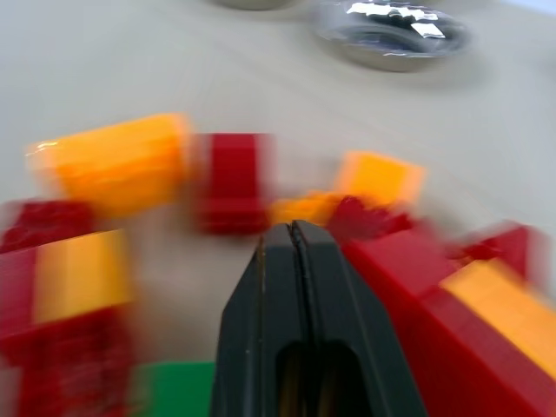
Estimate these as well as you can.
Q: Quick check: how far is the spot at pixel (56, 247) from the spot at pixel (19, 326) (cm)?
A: 2.8 centimeters
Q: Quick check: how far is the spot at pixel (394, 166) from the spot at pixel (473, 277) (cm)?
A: 8.2 centimeters
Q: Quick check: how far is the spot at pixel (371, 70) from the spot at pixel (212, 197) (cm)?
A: 21.0 centimeters
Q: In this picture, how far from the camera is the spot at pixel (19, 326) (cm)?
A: 9.4 centimeters
